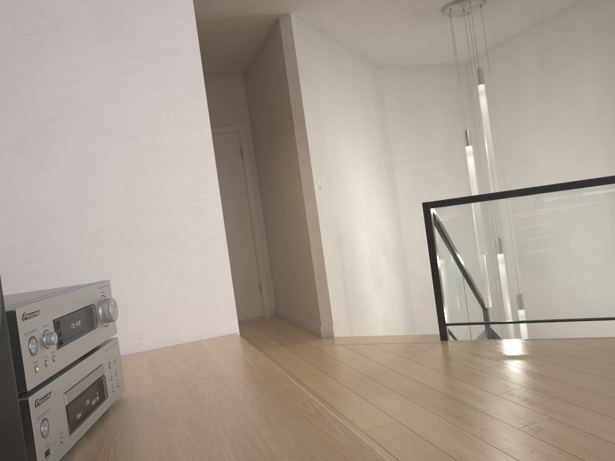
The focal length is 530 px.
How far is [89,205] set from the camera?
109 centimetres

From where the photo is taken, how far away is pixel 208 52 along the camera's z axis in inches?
199

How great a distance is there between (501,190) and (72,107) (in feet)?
20.0

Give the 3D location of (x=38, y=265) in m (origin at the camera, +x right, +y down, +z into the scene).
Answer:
(-0.53, 0.07, 1.06)

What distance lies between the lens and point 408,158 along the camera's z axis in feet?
21.2

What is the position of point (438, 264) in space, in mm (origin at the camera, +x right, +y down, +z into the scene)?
(933, 242, 3804)

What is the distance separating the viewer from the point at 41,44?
1070 millimetres

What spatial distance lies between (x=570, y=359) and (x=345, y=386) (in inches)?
50.4

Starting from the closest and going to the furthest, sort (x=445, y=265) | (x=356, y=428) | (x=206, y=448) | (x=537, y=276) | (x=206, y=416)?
(x=206, y=448) < (x=206, y=416) < (x=356, y=428) < (x=537, y=276) < (x=445, y=265)

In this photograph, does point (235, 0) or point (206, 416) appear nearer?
point (206, 416)

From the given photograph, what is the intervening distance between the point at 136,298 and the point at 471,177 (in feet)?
13.3

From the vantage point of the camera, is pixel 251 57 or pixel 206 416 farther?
pixel 251 57

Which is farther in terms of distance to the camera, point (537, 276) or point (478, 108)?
point (478, 108)

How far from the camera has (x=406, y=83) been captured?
6501mm

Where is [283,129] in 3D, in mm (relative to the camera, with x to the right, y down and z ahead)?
(-211, -894, 4732)

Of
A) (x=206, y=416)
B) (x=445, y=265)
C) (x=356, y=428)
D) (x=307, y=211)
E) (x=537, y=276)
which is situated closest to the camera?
(x=206, y=416)

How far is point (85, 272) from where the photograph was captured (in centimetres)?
108

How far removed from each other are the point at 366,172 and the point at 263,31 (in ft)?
5.70

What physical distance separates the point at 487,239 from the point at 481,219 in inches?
5.5

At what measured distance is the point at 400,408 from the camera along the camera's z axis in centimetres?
262

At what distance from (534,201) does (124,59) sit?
9.97ft

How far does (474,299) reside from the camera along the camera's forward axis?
3.72 m

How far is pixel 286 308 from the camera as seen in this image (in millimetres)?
5472
